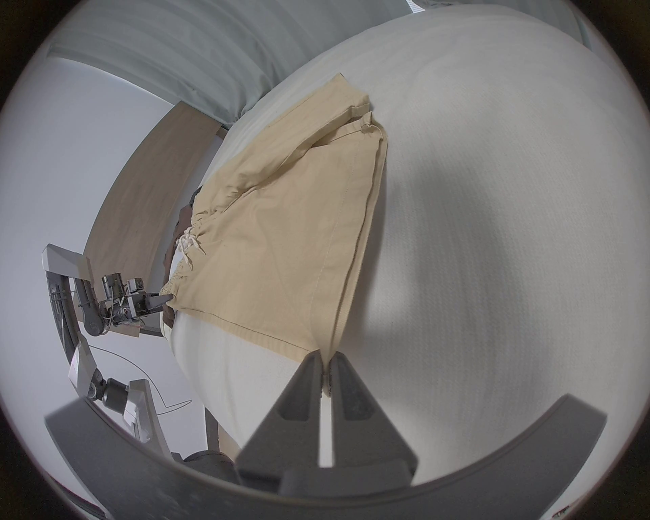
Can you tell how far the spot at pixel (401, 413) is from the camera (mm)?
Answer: The camera is 78mm from the spot at pixel (401, 413).
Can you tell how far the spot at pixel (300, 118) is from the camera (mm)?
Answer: The camera is 249mm from the spot at pixel (300, 118).
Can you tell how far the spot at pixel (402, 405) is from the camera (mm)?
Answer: The camera is 80mm from the spot at pixel (402, 405).
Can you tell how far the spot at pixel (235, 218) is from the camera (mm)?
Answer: The camera is 251mm from the spot at pixel (235, 218).
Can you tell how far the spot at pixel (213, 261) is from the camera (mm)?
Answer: The camera is 256mm from the spot at pixel (213, 261).
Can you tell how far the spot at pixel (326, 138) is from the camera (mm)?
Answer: The camera is 178mm from the spot at pixel (326, 138).
